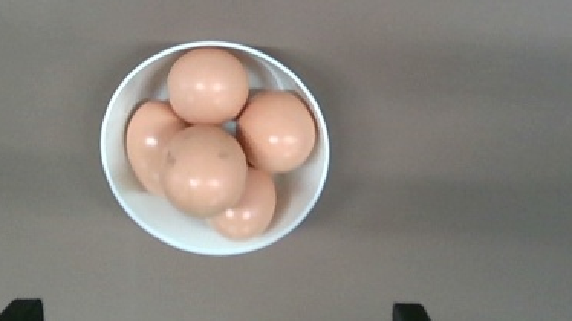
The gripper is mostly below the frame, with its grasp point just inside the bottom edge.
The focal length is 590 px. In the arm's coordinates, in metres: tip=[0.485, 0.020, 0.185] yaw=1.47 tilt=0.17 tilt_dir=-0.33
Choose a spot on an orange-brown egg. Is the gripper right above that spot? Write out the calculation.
Orange-brown egg: at (205, 167)
Going straight down, the gripper lands at: (248, 138)
Error right in the image ~ -0.018 m
Error up in the image ~ -0.003 m
Image right, in the arm's axes = (cos(yaw), sin(yaw)) = (cos(1.47), sin(1.47)) = (0.101, 0.995)
Image up, in the arm's axes = (-sin(yaw), cos(yaw)) = (-0.995, 0.101)
Move = error right * image right + error up * image up = -0.018 * (0.101, 0.995) + (-0.003) * (-0.995, 0.101) = (0.001, -0.018) m
New position = tip + move = (0.485, 0.020) + (0.001, -0.018) = (0.486, 0.002) m
Distance to move = sqrt(0.001**2 + (-0.018)**2) = 0.018 m
Lined up (within 0.02 m)? 0.018 < 0.02, so yes
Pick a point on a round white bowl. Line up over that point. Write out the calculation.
Round white bowl: at (182, 231)
Going straight down, the gripper lands at: (248, 138)
Error right in the image ~ -0.038 m
Error up in the image ~ -0.059 m
Image right, in the arm's axes = (cos(yaw), sin(yaw)) = (cos(1.47), sin(1.47)) = (0.101, 0.995)
Image up, in the arm's axes = (-sin(yaw), cos(yaw)) = (-0.995, 0.101)
Move = error right * image right + error up * image up = -0.038 * (0.101, 0.995) + (-0.059) * (-0.995, 0.101) = (0.055, -0.044) m
New position = tip + move = (0.485, 0.020) + (0.055, -0.044) = (0.540, -0.024) m
Distance to move = sqrt(0.055**2 + (-0.044)**2) = 0.070 m
Already lined up (within 0.02 m)? 0.070 >= 0.02, so no
